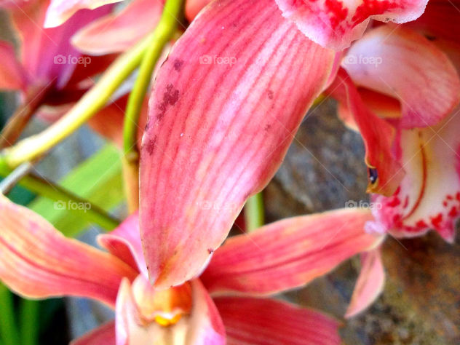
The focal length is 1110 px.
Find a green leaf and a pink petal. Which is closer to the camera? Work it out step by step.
Green leaf: pixel (89, 188), depth ≈ 26.1 cm
Pink petal: pixel (222, 126), depth ≈ 16.6 cm
Depths: 16.6 < 26.1
Closer: pink petal
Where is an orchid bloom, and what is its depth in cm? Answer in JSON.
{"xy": [426, 107], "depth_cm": 18.1}
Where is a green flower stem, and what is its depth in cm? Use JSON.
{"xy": [143, 81], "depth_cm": 20.0}
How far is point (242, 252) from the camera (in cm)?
20.2
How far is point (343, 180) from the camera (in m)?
0.244
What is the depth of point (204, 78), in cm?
16.6
